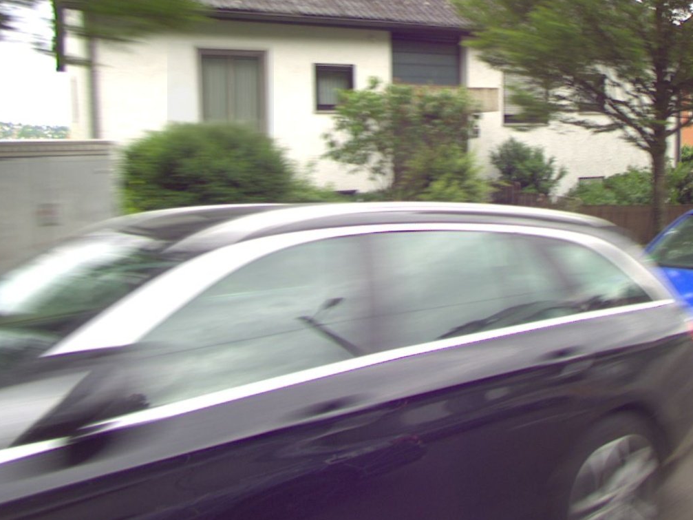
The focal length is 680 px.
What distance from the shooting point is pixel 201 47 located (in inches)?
531

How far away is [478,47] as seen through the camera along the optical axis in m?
8.65

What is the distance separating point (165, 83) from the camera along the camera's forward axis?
525 inches

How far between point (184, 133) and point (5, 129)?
92.5 inches

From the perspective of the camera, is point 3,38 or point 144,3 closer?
point 144,3

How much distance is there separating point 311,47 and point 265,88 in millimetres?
1320

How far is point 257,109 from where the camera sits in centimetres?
1403

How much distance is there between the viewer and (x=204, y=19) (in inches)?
184

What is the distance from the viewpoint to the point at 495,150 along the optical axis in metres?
16.3

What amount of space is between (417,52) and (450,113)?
5426mm

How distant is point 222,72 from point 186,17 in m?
9.69

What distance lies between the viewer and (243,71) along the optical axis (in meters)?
14.2

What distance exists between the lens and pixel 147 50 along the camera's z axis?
13120 millimetres

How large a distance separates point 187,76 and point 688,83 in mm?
9293

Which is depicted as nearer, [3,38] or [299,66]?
[3,38]

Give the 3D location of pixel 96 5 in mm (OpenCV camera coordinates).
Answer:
(-1407, -1388, 3891)

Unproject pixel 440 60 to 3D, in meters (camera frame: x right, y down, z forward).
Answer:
(2.25, -4.56, 15.85)

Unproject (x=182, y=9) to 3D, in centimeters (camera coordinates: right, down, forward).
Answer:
(-103, -152, 430)

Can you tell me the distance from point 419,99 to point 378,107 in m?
0.97

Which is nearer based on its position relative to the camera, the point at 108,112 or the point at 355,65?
the point at 108,112

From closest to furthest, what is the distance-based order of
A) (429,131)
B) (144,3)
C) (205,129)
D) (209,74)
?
(144,3)
(205,129)
(429,131)
(209,74)

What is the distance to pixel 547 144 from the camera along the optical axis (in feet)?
56.0

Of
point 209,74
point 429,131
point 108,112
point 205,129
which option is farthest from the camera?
point 209,74
